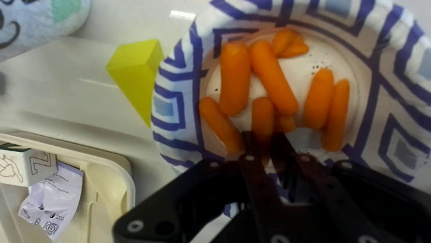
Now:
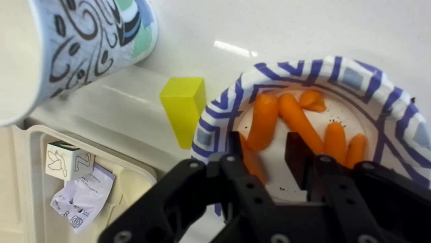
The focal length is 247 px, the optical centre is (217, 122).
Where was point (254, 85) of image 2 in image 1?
[214, 31]
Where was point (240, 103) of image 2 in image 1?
[202, 58]
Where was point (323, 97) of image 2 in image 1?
[303, 38]
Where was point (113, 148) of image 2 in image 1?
[75, 141]
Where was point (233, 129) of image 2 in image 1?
[200, 94]
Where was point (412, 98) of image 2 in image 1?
[410, 23]
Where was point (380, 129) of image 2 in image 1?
[375, 67]
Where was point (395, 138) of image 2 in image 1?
[393, 76]
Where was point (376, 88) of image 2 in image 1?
[370, 10]
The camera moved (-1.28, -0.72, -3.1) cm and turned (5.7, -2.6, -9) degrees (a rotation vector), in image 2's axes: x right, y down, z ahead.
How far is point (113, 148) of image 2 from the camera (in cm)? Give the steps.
Match in image 1: (75, 141)
Lens distortion: small
Corrected for the turn = (75, 141) rotated by (-5.7, 2.6, 9) degrees = (85, 144)
Shift in x = 85 - 113 = -28 px
Pixels from centre = 85 - 217 = -132 px
Depth = (focal length × move right - pixels from centre × move ahead) / shift = (247 × (-1.28) - (-132) × (-3.1)) / (-28) = (-316.16 - 409.2) / (-28) = -725.36 / (-28) = 25.9 cm
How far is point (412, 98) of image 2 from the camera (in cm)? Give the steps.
Match in image 1: (410, 23)
Lens distortion: small
Corrected for the turn = (410, 23) rotated by (-5.7, 2.6, 9) degrees = (434, 79)
Shift in x = 434 - 412 = 22 px
Pixels from centre = 434 - 217 = 217 px
Depth = (focal length × move right - pixels from centre × move ahead) / shift = (247 × (-1.28) - 217 × (-3.1)) / 22 = (-316.16 - (-672.7)) / 22 = 356.54 / 22 = 16.2 cm
